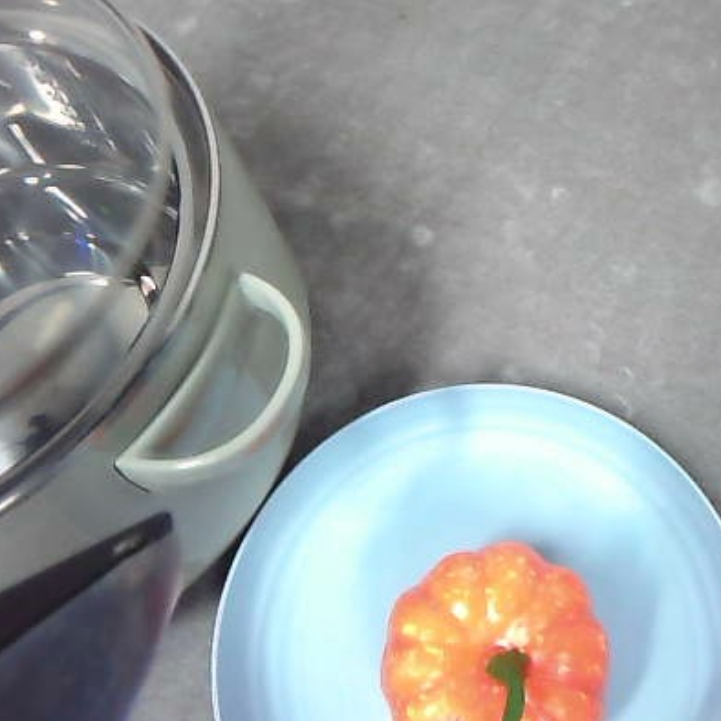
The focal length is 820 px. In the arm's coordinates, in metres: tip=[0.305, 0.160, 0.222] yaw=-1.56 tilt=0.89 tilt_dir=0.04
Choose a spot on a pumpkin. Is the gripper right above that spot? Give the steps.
Pumpkin: at (496, 659)
Going straight down, the gripper lands at: (481, 692)
Error right in the picture: about 0.005 m
Error up in the picture: about 0.010 m
Picture right, in the arm's axes = (cos(yaw), sin(yaw)) = (cos(-1.56), sin(-1.56)) = (0.011, -1.000)
Picture up, in the arm's axes = (-sin(yaw), cos(yaw)) = (1.000, 0.011)
Move = error right * picture right + error up * picture up = 0.005 * (0.011, -1.000) + 0.010 * (1.000, 0.011) = (0.010, -0.005) m
New position = tip + move = (0.305, 0.160) + (0.010, -0.005) = (0.315, 0.155) m
Distance to move = sqrt(0.010^2 + (-0.005)^2) = 0.011 m
Lined up (within 0.02 m)? 0.011 < 0.02, so yes
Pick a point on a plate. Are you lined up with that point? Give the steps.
Plate: at (330, 564)
Going straight down, the gripper lands at: (481, 692)
Error right in the picture: about -0.063 m
Error up in the picture: about 0.058 m
Picture right, in the arm's axes = (cos(yaw), sin(yaw)) = (cos(-1.56), sin(-1.56)) = (0.011, -1.000)
Picture up, in the arm's axes = (-sin(yaw), cos(yaw)) = (1.000, 0.011)
Move = error right * picture right + error up * picture up = -0.063 * (0.011, -1.000) + 0.058 * (1.000, 0.011) = (0.057, 0.064) m
New position = tip + move = (0.305, 0.160) + (0.057, 0.064) = (0.362, 0.224) m
Distance to move = sqrt(0.057^2 + 0.064^2) = 0.086 m
Lined up (within 0.02 m)? 0.086 >= 0.02, so no
